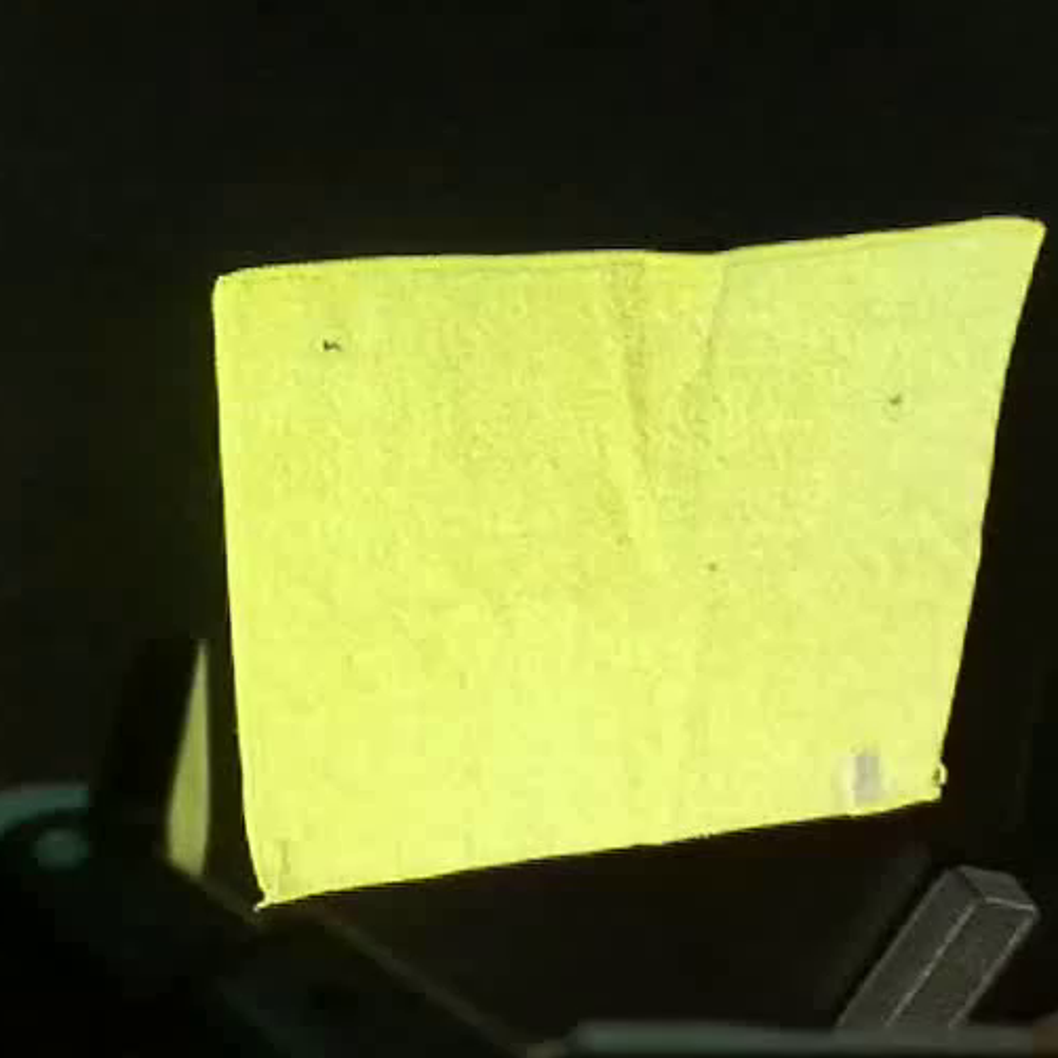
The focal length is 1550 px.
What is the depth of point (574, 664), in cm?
72.4
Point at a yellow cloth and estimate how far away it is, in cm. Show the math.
Pixel: (599, 555)
Opposite edges: (228, 586), (981, 538)
Size in pixels = √((981 - 228)² + (586 - 538)²) = 755 px
True size ≈ 36.3 cm
Depth = focal length · true size / size in pixels = 1550 · 36.3 / 755 = 74.5 cm
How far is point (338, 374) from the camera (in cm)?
62.9
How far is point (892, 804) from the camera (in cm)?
81.3
